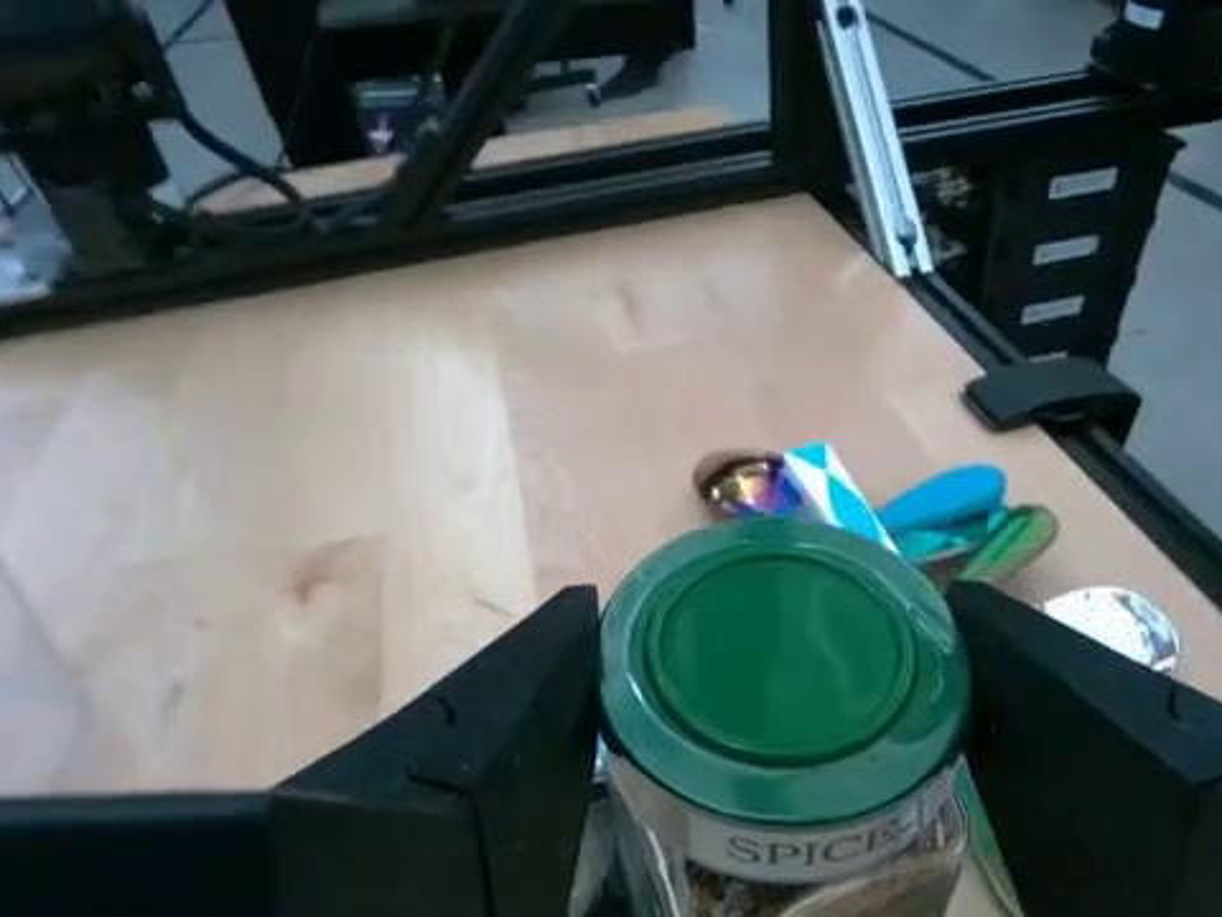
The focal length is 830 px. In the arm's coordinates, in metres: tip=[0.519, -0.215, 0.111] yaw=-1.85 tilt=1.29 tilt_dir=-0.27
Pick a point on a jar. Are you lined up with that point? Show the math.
Jar: at (777, 648)
Going straight down, the gripper lands at: (765, 610)
Gap right in the image ≈ 0.000 m
Gap up in the image ≈ -0.016 m
Image right, in the arm's axes = (cos(yaw), sin(yaw)) = (cos(-1.85), sin(-1.85)) = (-0.276, -0.961)
Image up, in the arm's axes = (-sin(yaw), cos(yaw)) = (0.961, -0.276)
Move = gap right × image right + gap up × image up = 0.000 × (-0.276, -0.961) + (-0.016) × (0.961, -0.276) = (-0.015, 0.004) m
Target = tip + move = (0.519, -0.215) + (-0.015, 0.004) = (0.504, -0.211) m
Distance to move = √((-0.015)² + 0.004²) = 0.016 m
Lined up (within 0.02 m)? 0.016 < 0.02, so yes
